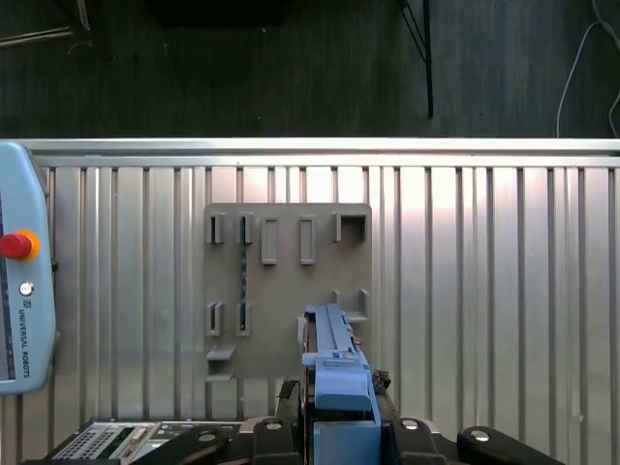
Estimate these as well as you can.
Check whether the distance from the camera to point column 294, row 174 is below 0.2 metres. no
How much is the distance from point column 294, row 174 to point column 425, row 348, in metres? roughly 0.274 metres
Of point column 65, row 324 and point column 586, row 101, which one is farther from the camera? Probably point column 586, row 101.
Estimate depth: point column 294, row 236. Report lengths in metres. Approximately 0.470 metres.
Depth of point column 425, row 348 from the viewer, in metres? It's about 0.482 metres away.
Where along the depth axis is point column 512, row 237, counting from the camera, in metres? Estimated at 0.484 metres.
